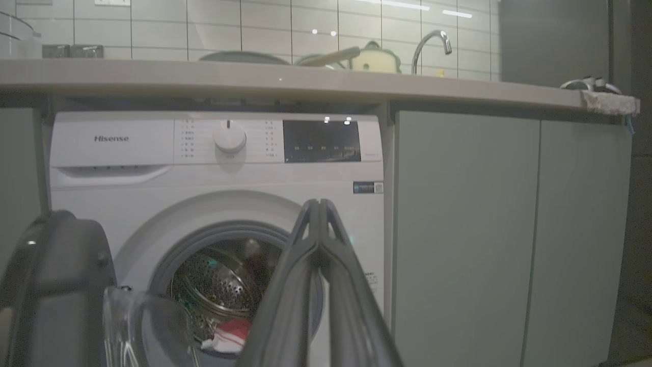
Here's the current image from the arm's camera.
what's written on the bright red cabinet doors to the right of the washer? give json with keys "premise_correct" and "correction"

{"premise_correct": false, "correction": "the cabinet doors to the right are a pale grey-green, not bright red, and there's no writing visible on them"}

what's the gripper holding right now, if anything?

it doesn't look like it's holding anything, its fingers are just together with nothing visible between them.

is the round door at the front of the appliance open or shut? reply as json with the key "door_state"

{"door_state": "open"}

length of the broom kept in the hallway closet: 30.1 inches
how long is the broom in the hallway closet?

the broom in the hallway closet is 30.1 inches long.

Can you measure the countertop at (305, 81) to the spot at (336, 133) (mm)? Roughly is fine. Digits only.

117

I'd like to know which is nearer the camera: the spot at (491, 110) or the spot at (54, 292).

spot at (54, 292)

